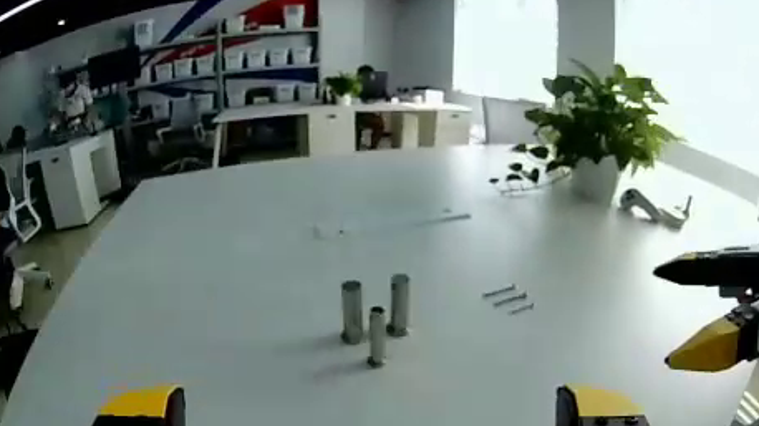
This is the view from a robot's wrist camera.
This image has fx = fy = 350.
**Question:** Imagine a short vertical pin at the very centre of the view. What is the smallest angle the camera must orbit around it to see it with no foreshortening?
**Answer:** 22 deg.

